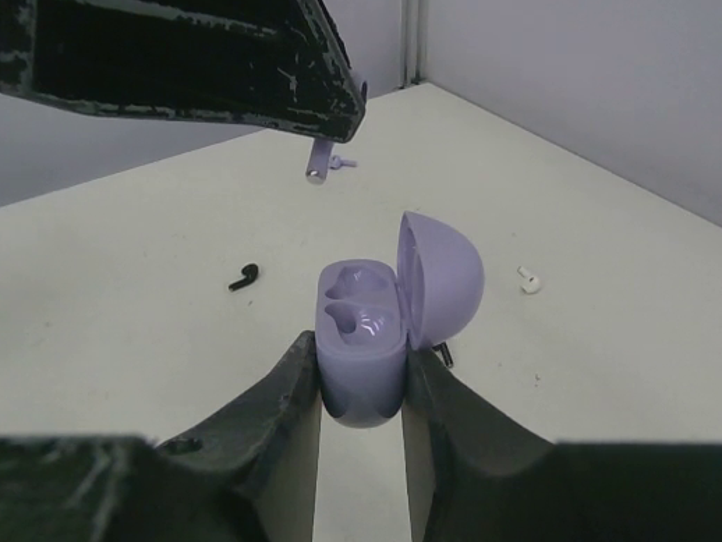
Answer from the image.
The nearer to the camera, of the point at x=99, y=321 and the point at x=52, y=137, is the point at x=99, y=321.
Of the point at x=333, y=169 and the point at x=297, y=372, the one nearer the lens is the point at x=297, y=372.
The distance from the camera to the point at x=123, y=375 is 40.1 cm.
Checking the point at x=269, y=109 against the point at x=144, y=202, the one with less depth is the point at x=269, y=109.
